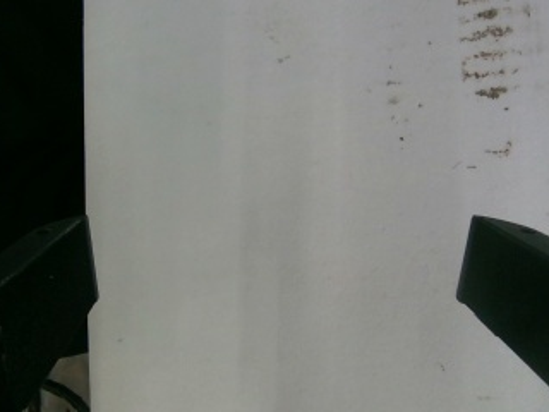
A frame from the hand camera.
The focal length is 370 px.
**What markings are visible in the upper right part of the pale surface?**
There are brown, speckled smudges there, several of which form a stack of short horizontal streaks.

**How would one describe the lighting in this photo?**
The lighting is rather dim, and the far left of the view is almost black.

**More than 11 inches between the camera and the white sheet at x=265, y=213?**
no

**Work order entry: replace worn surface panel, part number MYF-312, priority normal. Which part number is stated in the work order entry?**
The part number stated is MYF-312.

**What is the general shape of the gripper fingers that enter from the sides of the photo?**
Blocky and angular

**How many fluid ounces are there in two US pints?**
32 US fluid ounces

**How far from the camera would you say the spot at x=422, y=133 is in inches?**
8.6

